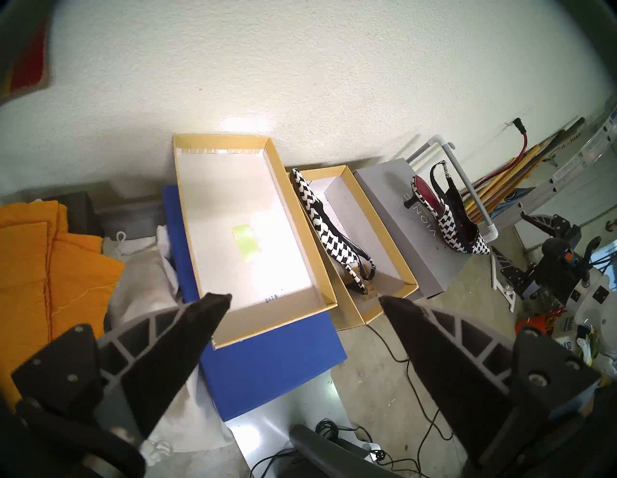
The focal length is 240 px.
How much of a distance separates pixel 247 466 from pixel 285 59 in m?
1.379

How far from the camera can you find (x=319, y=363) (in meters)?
0.280

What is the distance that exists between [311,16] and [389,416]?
1792 millimetres

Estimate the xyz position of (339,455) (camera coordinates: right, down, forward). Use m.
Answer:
(0.112, 0.750, 0.690)

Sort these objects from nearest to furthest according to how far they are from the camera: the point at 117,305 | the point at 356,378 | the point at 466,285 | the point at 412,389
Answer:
the point at 117,305
the point at 356,378
the point at 412,389
the point at 466,285

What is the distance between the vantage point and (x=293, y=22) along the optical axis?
21.9cm

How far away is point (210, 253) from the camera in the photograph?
0.933 feet

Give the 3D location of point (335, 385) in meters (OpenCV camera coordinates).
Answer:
(0.160, 0.808, 1.218)

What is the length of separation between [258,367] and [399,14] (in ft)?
1.501

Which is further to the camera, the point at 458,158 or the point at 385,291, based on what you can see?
the point at 458,158

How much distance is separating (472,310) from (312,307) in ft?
8.063

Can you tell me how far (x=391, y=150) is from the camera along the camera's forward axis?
0.597 m

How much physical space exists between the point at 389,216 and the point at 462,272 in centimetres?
227.5

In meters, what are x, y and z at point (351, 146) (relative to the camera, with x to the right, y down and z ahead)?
(0.099, -0.202, 0.508)

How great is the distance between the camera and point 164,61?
0.676ft

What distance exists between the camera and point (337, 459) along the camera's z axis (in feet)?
2.210

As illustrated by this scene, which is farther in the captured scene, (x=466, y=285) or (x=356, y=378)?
(x=466, y=285)

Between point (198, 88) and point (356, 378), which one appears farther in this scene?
point (356, 378)

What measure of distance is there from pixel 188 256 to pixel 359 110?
0.370 meters

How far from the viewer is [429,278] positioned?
1.329 feet

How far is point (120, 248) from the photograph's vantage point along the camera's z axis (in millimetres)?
321

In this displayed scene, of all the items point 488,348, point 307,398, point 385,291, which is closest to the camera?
point 488,348

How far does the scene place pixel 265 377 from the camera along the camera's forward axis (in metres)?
0.249
